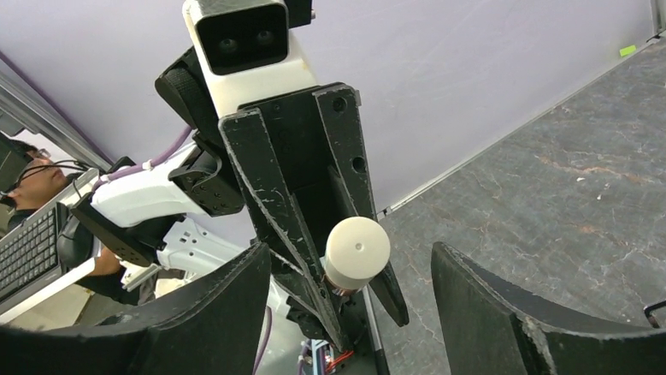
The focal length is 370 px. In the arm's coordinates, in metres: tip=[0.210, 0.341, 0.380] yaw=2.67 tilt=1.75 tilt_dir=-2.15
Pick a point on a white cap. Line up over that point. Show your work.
White cap: at (357, 247)
Spot straight below the gripper: (392, 293)
Error right in the image ~ 0.008 m, ignoring height (the point only appears left of the landing spot because of the viewpoint)
Error up in the image ~ -0.011 m, ignoring height (the point only appears above the landing spot because of the viewpoint)
Image right, in the arm's axes = (cos(yaw), sin(yaw)) = (cos(2.67), sin(2.67)) = (-0.891, 0.454)
Image up, in the arm's axes = (-sin(yaw), cos(yaw)) = (-0.454, -0.891)
Move = error right * image right + error up * image up = 0.008 * (-0.891, 0.454) + (-0.011) * (-0.454, -0.891) = (-0.002, 0.013) m
Target = tip + move = (0.210, 0.341) + (-0.002, 0.013) = (0.208, 0.354) m
Distance to move = sqrt((-0.002)**2 + 0.013**2) = 0.013 m
Lined up to begin with (within 0.02 m)? 0.013 < 0.02, so yes
